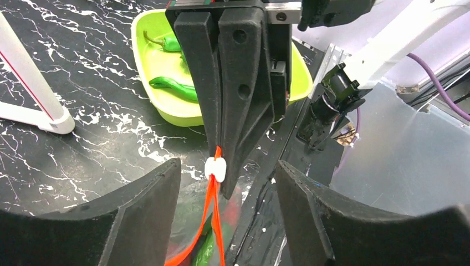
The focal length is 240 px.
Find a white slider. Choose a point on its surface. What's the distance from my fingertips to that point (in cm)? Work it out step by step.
Where the fingertips would meet: pixel (226, 163), depth: about 14.9 cm
White slider: pixel (216, 165), depth: about 16.2 cm
Ahead = object depth - fingertip depth = 16.2 - 14.9 = 1.3 cm
Right of the fingertips: about -0.7 cm
Down from the fingertips: about 0.3 cm
Distance = sqrt(ahead^2 + right^2 + down^2) = sqrt(1.3^2 + (-0.7)^2 + 0.3^2) = 1.5 cm
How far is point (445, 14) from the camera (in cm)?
32.5
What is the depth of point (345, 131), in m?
0.59
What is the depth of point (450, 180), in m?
0.61
